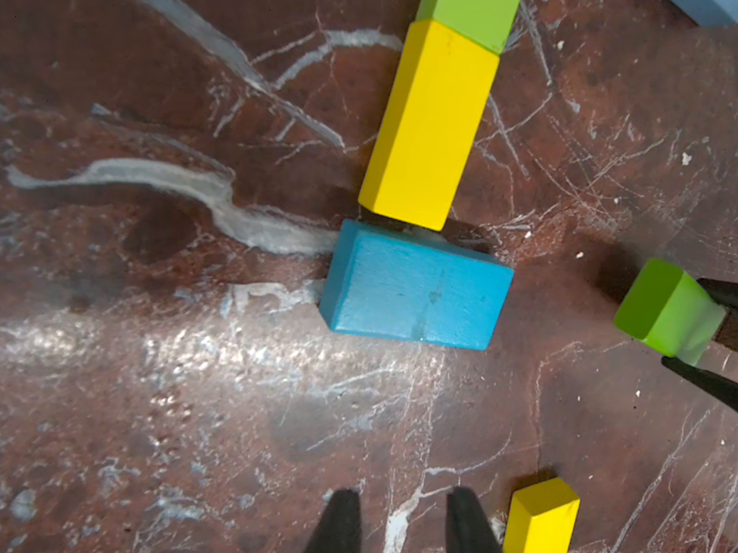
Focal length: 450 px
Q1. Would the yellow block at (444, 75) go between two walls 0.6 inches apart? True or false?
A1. false

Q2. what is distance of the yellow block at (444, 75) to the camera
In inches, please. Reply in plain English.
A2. I'd estimate 4.8 inches.

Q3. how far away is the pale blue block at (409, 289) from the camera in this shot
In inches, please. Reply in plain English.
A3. I'd estimate 5.4 inches.

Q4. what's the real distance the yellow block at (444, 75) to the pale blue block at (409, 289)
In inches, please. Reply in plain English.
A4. roughly 2.3 inches

